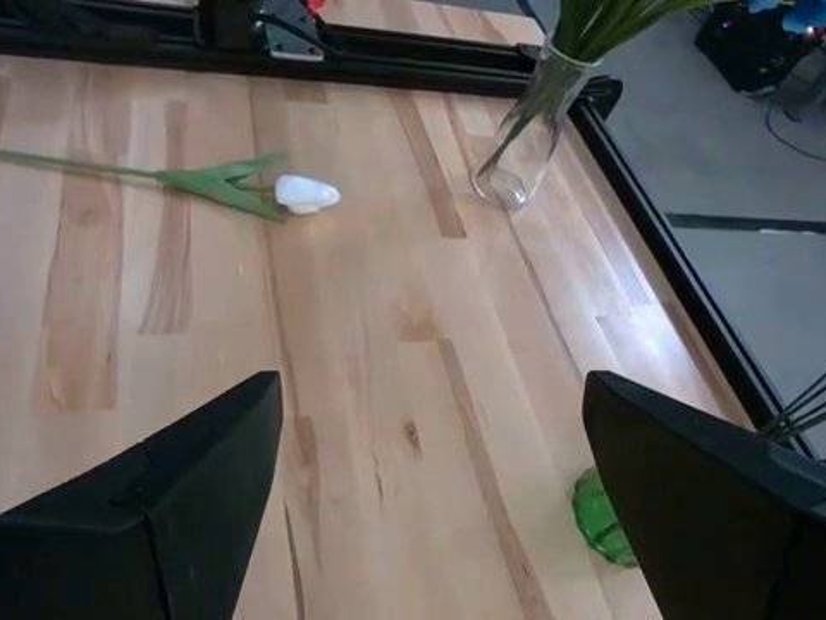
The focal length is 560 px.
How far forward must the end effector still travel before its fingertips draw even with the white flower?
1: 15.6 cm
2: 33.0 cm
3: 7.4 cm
2: 33.0 cm
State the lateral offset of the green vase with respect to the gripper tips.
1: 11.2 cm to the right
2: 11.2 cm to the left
1: 11.2 cm to the right
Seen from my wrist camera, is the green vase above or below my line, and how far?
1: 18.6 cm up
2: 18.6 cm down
2: 18.6 cm down
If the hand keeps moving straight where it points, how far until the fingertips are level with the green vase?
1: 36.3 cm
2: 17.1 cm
2: 17.1 cm
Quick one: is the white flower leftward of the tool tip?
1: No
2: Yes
2: Yes
